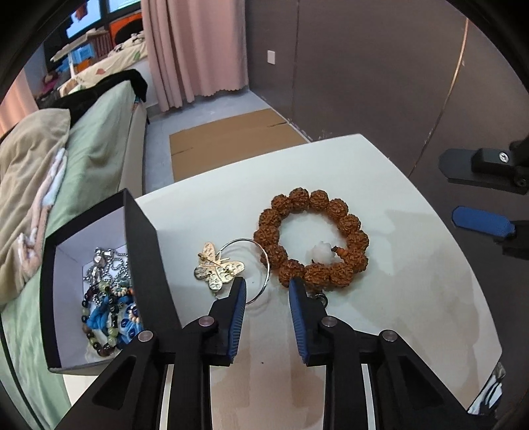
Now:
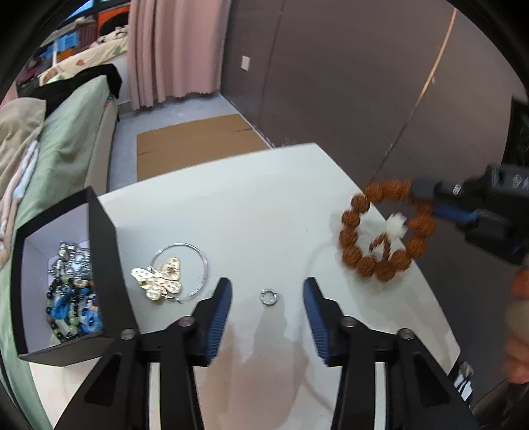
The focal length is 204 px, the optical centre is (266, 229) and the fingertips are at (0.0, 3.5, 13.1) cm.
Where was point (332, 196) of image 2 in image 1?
[383, 188]
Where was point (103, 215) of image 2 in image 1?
[141, 218]
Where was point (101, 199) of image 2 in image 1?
[138, 201]
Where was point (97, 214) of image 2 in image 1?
[134, 217]
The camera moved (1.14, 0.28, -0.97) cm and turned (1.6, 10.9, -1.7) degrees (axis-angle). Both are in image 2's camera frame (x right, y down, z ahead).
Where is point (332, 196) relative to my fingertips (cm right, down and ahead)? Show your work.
In image 1: (383, 188)
Lens distortion: too large to triangulate
Depth: about 21.5 cm
Right of the camera: about 7.4 cm
Down from the camera: about -3.7 cm
From the fingertips = (right, down, depth) - fingertips = (7.4, -3.7, 21.5) - (0.0, 3.5, 13.1) = (7.4, -7.2, 8.4) cm
If I closed now, would that point be between the fingertips? no
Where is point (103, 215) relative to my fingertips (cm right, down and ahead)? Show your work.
In image 1: (141, 218)
Lens distortion: too large to triangulate
Depth: about 12.4 cm
Right of the camera: about -13.0 cm
Down from the camera: about -1.1 cm
From the fingertips = (right, down, depth) - fingertips = (-13.0, -1.1, 12.4) - (0.0, 3.5, 13.1) = (-13.0, -4.6, -0.7) cm
If I closed now, would that point be between the fingertips? no
